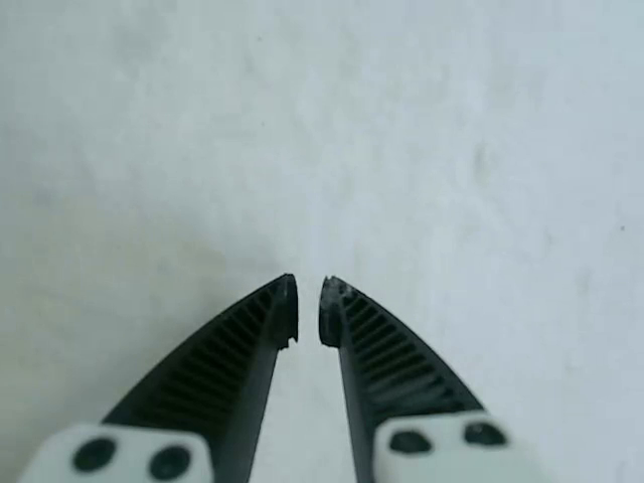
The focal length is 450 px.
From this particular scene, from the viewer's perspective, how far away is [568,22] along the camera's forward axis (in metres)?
0.219

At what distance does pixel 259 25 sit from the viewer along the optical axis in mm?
179

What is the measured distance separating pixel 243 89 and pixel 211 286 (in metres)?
0.078

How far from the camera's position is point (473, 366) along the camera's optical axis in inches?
7.85

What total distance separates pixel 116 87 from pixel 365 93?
0.095m

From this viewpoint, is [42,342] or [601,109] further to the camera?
[601,109]

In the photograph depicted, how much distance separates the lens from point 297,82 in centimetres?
18.2

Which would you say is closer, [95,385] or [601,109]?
[95,385]

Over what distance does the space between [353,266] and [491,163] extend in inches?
3.12

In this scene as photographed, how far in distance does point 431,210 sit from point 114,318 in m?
0.130

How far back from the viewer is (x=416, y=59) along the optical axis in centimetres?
19.7

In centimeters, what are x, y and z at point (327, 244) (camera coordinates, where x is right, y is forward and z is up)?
(-0.2, 18.5, -0.1)

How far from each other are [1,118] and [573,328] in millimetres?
250

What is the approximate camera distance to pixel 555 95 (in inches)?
8.53

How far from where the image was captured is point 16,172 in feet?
0.502

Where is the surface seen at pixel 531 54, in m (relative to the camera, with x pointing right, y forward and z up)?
(0.094, 0.214, 0.088)

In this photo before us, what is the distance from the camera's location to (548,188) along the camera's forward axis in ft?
0.705

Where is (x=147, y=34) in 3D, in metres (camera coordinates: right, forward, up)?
(-0.068, 0.168, 0.077)

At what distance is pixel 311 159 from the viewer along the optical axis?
0.184 metres

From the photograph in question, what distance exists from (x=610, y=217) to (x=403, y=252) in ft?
0.376
